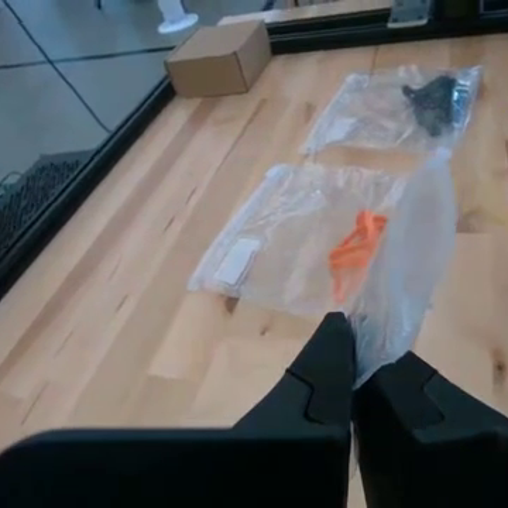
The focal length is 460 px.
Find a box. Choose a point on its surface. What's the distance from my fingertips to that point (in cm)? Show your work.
Where the fingertips would meet: pixel (348, 338), depth ≈ 11.0 cm
Box: pixel (215, 64), depth ≈ 56.6 cm
Forward = object depth − fingertip depth = 56.6 − 11.0 = 45.6 cm
Right of the fingertips ≈ -12.2 cm
Down from the fingertips ≈ -26.0 cm
Straight-line distance = √(forward² + right² + down²) = √(45.6² + (-12.2)² + (-26.0)²) = 53.9 cm
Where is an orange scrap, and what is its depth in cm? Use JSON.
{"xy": [353, 253], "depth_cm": 34.8}
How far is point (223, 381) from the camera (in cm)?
29.8
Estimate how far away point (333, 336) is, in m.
0.091
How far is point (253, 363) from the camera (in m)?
0.304
